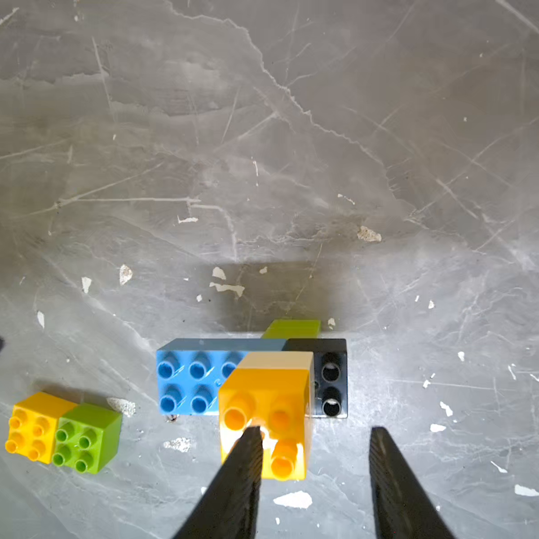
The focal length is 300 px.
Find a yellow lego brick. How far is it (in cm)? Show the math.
Location: (37, 412)
Endpoints: (11, 416), (55, 432)
Span in pixels = √((55 - 11)² + (432 - 416)²) = 47 px
True span ≈ 3.3 cm
Depth = focal length · true span / span in pixels = 300 · 3.3 / 47 = 21.1 cm
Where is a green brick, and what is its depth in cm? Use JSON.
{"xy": [88, 427], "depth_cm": 20.5}
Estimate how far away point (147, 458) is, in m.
0.223
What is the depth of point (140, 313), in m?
0.213
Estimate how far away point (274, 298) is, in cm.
20.5
